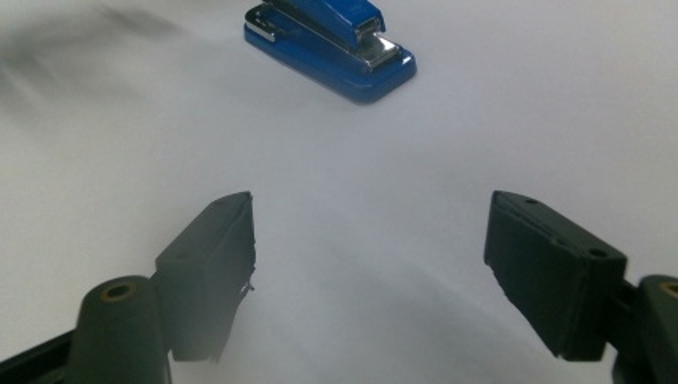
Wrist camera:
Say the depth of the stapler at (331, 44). 20.6 cm.
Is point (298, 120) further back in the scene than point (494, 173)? Yes.
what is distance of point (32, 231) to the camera 16.6 cm.
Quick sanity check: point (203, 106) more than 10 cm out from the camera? Yes.
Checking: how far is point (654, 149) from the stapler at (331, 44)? 17.1 cm.
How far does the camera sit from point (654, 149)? 16.0 cm.
